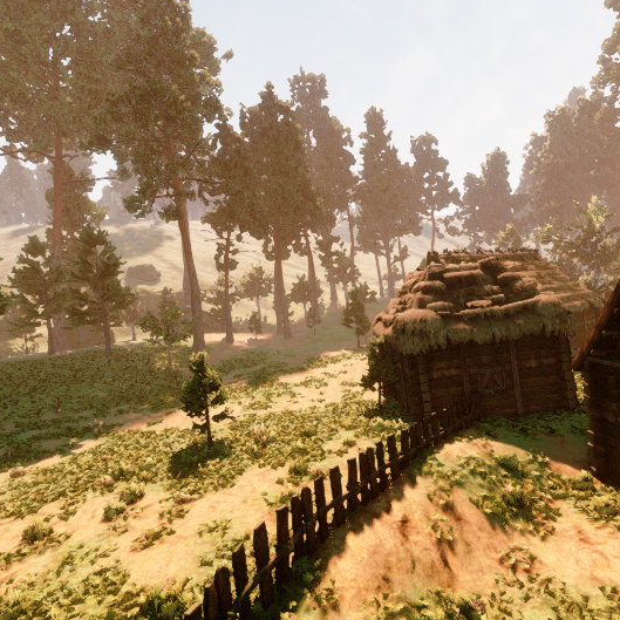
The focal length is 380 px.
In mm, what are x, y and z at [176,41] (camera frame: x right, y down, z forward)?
(-12680, -25468, 35208)

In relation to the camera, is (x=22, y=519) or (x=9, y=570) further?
(x=22, y=519)

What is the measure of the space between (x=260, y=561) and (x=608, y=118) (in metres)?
85.8

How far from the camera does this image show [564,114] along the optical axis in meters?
73.6

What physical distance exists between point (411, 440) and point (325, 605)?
5.38 meters

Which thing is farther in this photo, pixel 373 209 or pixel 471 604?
pixel 373 209

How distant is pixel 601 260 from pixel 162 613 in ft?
172

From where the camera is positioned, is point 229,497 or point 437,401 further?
point 437,401

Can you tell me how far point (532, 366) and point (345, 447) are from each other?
849cm

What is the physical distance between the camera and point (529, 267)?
27.6 metres

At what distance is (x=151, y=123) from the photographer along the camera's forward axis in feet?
106

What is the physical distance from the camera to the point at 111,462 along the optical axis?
1358cm

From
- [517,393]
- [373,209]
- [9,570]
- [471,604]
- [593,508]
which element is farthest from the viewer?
[373,209]

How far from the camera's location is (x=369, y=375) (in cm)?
1633

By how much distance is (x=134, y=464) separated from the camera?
13220 mm

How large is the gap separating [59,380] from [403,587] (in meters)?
28.7

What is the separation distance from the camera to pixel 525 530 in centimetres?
917

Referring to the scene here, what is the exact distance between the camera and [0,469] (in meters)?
14.1

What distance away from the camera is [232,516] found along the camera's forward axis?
8.98 m

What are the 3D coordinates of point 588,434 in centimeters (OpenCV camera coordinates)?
(855, 380, 1160)

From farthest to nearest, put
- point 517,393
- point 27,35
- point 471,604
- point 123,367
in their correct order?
point 27,35
point 123,367
point 517,393
point 471,604

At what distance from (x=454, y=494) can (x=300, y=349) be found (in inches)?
1252

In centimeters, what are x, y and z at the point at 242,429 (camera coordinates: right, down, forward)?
(-283, 497, 1565)
